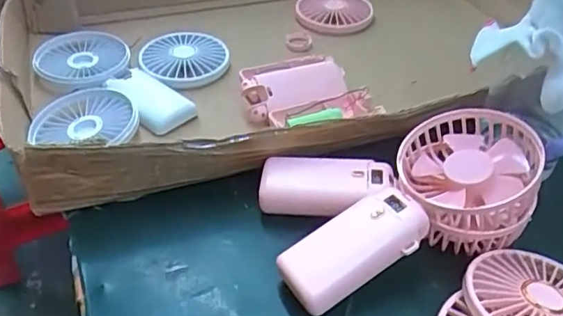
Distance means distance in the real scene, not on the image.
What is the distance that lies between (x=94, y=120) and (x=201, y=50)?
5.39 inches

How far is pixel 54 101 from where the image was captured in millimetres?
474

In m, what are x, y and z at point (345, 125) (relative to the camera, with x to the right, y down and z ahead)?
(0.048, -0.024, 0.407)

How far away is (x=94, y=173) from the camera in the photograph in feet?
1.217

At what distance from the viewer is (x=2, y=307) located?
3.761ft

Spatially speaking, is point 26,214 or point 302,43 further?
point 26,214

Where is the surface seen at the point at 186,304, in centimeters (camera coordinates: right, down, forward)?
(-5.9, 9.2, 33.9)

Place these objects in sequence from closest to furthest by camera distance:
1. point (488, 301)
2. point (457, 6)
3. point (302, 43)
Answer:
point (488, 301) < point (302, 43) < point (457, 6)

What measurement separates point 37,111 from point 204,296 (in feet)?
0.779

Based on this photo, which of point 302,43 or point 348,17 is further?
point 348,17

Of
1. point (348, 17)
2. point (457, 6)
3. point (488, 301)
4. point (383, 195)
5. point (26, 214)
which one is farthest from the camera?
point (26, 214)

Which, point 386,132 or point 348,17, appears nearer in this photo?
point 386,132

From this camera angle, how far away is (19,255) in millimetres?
1182

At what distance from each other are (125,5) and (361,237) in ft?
1.303

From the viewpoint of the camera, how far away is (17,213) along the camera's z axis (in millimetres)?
1106

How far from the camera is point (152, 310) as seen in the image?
0.332 m

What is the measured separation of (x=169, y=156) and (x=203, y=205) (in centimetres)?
5.1

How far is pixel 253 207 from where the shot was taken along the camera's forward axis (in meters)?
0.404

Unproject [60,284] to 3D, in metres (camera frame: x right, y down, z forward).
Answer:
(-0.467, 0.267, 1.142)

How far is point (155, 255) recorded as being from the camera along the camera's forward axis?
0.369 metres

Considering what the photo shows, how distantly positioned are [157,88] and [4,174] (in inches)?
41.51

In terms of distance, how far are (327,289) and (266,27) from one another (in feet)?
1.442

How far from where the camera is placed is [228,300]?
344mm
